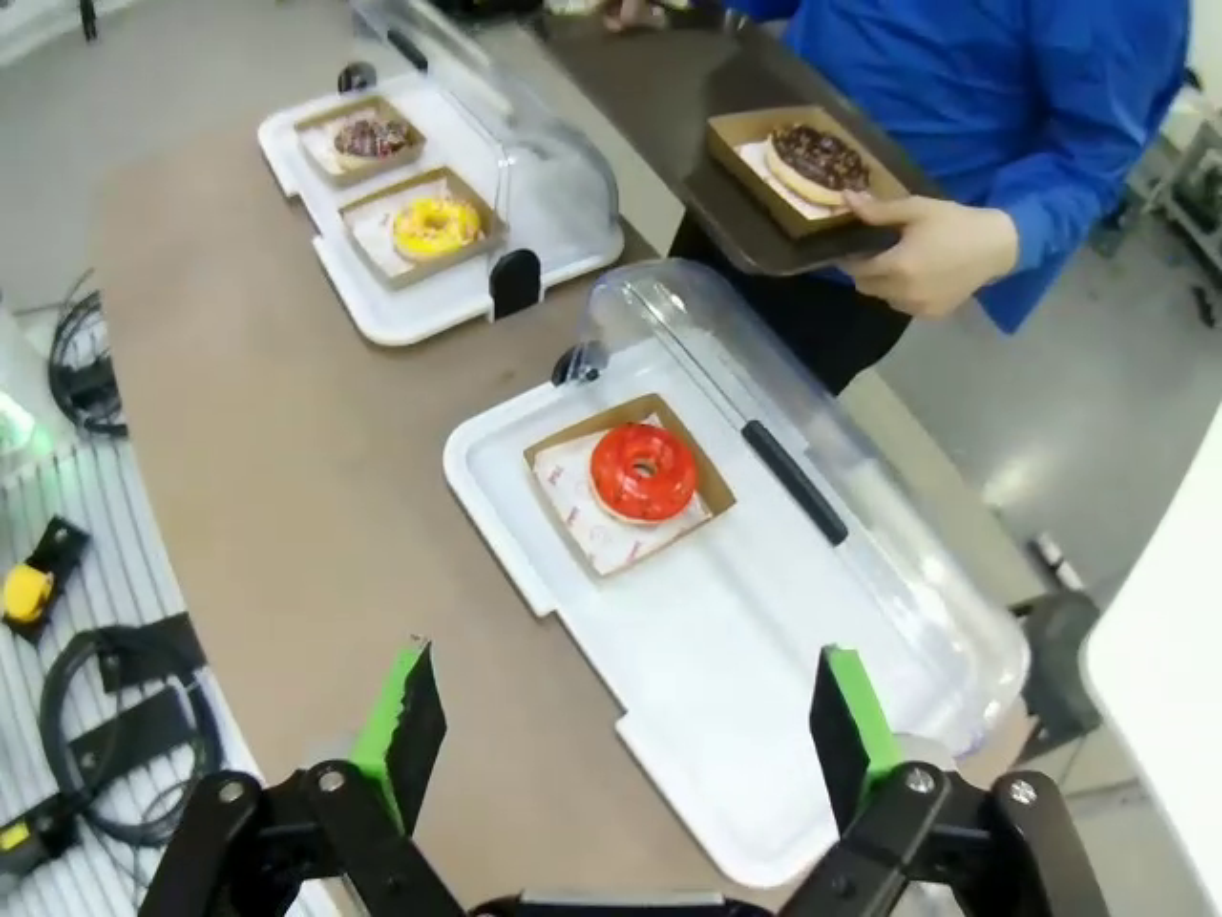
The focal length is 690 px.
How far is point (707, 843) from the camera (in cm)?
46.2
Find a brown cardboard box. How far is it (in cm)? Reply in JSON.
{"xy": [340, 176], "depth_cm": 71.3}
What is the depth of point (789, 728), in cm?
52.6
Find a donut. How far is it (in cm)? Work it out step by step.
Location: (642, 469)
Endpoints: (590, 473), (695, 473)
Size in the image = 695 - 590 = 105 px
Real size: about 9.0 cm
Distance = focal length * real size / size in the image = 690 * 9.0 / 105 = 59.1 cm
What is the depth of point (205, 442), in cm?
56.5
